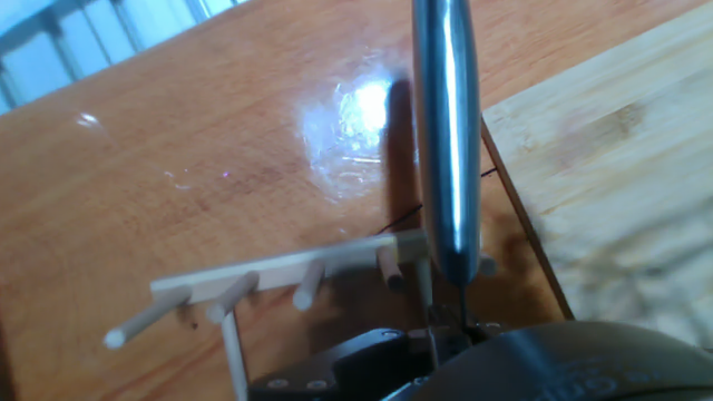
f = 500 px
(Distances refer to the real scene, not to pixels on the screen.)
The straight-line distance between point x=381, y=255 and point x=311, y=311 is 0.064 m.
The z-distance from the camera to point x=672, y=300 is 0.324 m.
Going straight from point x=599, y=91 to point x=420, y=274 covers 0.162 m.
